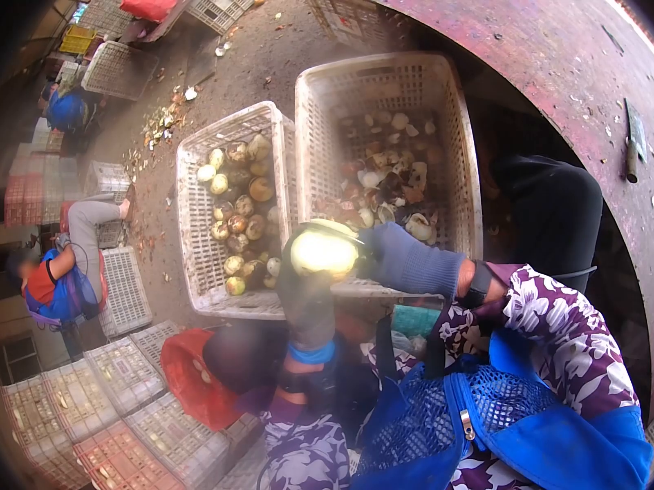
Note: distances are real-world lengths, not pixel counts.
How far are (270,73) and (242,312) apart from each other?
0.88 meters

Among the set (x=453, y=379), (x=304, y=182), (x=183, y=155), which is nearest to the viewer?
(x=453, y=379)

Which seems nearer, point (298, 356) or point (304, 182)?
point (298, 356)

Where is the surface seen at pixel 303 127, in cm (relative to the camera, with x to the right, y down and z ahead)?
(-5.3, -25.3, 49.8)

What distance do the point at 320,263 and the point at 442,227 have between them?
0.54 metres

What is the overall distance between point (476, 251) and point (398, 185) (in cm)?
32.6

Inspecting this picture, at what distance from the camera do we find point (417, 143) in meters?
0.67

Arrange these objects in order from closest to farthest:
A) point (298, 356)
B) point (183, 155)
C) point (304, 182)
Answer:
point (298, 356)
point (304, 182)
point (183, 155)

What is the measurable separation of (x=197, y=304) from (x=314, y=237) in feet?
1.85

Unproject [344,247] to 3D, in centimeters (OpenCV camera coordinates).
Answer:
(2.0, 0.3, 28.3)

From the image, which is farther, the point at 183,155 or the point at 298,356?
the point at 183,155

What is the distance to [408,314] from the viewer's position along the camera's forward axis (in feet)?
1.46

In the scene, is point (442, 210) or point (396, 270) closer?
point (396, 270)

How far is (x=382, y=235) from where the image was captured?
27.6 cm

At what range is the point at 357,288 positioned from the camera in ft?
1.58

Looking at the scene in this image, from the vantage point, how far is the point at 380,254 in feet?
0.91

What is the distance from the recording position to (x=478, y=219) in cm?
39.5

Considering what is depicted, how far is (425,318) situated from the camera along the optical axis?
433 mm

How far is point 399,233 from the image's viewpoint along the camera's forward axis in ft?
0.92

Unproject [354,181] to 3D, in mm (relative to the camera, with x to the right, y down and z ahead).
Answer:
(77, -181, 704)

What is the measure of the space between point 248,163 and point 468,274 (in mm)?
660

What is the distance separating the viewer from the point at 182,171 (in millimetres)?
633

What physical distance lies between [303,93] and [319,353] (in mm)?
527
